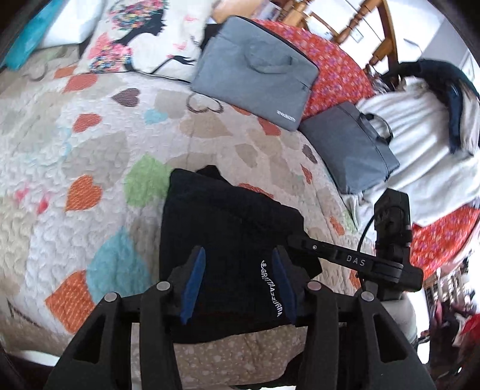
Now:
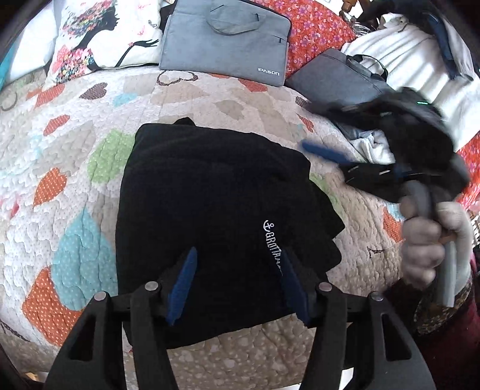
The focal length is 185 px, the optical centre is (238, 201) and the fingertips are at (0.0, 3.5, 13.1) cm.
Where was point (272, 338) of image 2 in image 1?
[249, 345]
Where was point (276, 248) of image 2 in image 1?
[268, 280]
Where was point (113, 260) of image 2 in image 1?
[147, 276]
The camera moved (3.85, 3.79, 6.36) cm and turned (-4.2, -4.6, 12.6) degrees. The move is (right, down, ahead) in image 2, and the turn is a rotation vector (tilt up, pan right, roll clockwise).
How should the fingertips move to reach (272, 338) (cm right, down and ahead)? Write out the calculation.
Match in image 1: (249, 345)
Lens distortion: too large to triangulate
Estimated depth ~ 13.4 cm
Right of the camera ~ 3.1 cm
Down from the camera ~ 12.7 cm
From the fingertips = (right, down, depth) - fingertips = (3.1, 12.7, 13.4) - (0.0, 3.5, 13.1) = (3.1, 9.2, 0.3) cm
Is that point where the fingertips would close? no
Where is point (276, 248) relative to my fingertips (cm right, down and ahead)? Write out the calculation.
Match in image 1: (268, 280)
Lens distortion: too large to triangulate
Estimated depth ~ 13.6 cm
Right of the camera = (x - centre x) * depth / focal length = (276 - 238) * 13.6 / 185 = 2.8 cm
Down from the camera = (y - centre y) * depth / focal length = (248 - 201) * 13.6 / 185 = 3.5 cm
From the fingertips = (right, down, depth) - fingertips = (2.8, 3.5, 13.6) - (0.0, 3.5, 13.1) = (2.8, 0.0, 0.5) cm
Is that point where the fingertips would close? maybe
